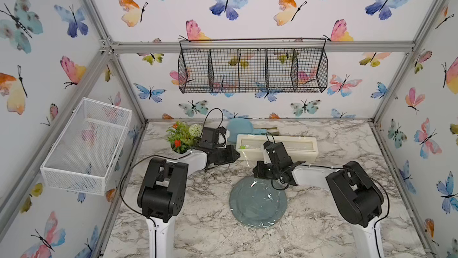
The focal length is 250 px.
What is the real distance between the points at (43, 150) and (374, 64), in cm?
118.3
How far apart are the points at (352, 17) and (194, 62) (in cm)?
61.7
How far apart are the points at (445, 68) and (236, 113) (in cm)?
84.2
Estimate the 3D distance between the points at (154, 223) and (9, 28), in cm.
59.2
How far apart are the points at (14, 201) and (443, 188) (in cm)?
121.6
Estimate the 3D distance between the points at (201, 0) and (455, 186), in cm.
105.4
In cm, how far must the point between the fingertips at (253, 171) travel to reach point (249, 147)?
10.2
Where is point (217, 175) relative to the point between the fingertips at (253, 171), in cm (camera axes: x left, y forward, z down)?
15.2, 0.7, 1.7
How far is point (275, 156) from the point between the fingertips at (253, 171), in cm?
21.1
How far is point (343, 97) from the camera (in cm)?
116.7
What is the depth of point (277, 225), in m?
0.89
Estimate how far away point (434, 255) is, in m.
0.87
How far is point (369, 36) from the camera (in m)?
0.94
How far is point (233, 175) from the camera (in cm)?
103.3
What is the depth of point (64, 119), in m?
0.69
